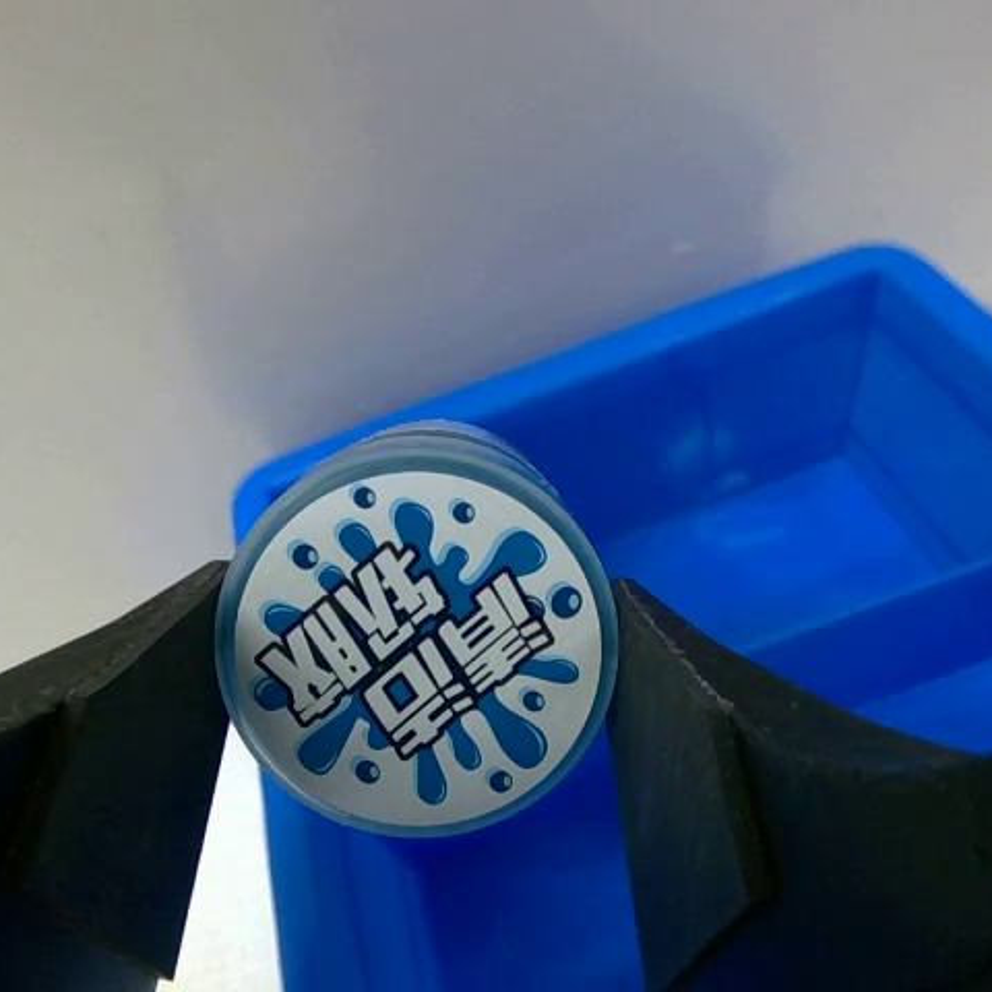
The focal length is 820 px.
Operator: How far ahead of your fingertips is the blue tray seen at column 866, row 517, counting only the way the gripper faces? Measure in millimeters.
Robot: 75
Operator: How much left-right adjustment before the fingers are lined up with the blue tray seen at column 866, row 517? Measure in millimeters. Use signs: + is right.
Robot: 134
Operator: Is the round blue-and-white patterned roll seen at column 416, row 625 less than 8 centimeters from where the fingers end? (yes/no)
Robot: yes
